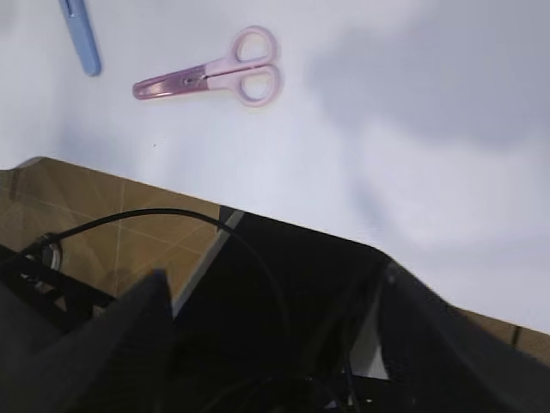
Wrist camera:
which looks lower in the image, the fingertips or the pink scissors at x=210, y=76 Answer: The fingertips.
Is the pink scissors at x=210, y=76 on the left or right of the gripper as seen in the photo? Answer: Left.
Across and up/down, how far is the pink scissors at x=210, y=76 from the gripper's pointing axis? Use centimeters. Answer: Left 4.2 centimeters / up 2.1 centimeters.
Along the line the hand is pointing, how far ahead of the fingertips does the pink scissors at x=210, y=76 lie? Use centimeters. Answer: Around 22.0 centimeters.
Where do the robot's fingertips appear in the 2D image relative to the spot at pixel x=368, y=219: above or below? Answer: Below.
